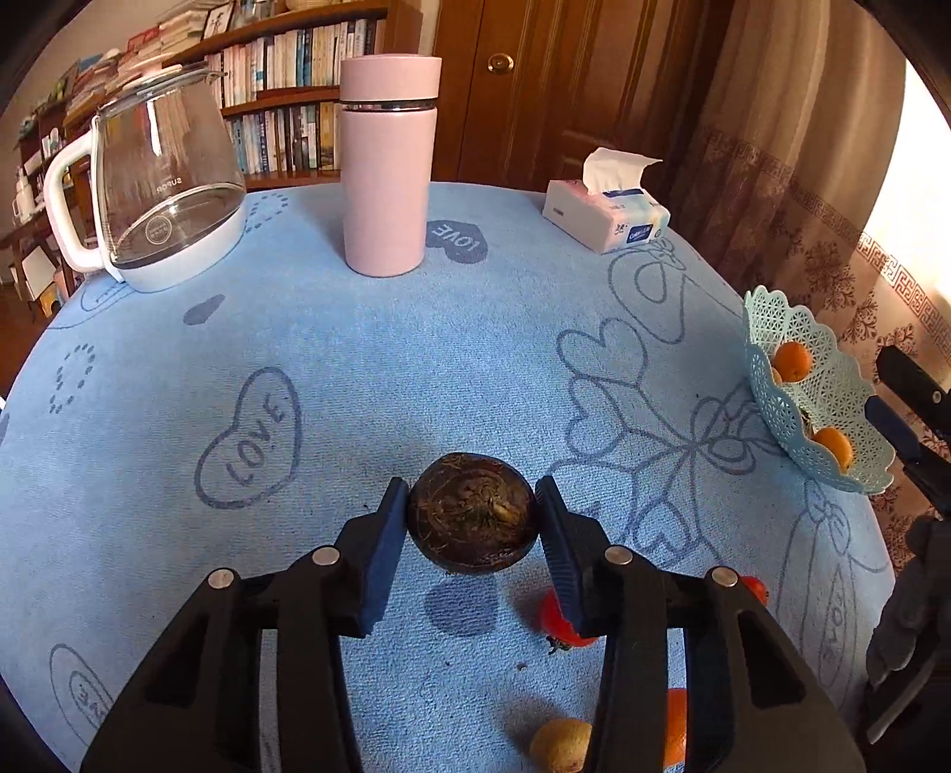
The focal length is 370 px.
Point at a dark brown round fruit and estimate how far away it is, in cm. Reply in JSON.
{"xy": [472, 518], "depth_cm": 10.3}
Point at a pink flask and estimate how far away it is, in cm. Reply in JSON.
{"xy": [389, 167], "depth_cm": 19.6}
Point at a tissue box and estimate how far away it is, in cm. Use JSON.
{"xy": [607, 211], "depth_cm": 30.4}
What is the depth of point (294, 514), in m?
0.142
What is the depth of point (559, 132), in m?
0.888
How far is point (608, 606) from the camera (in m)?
0.065
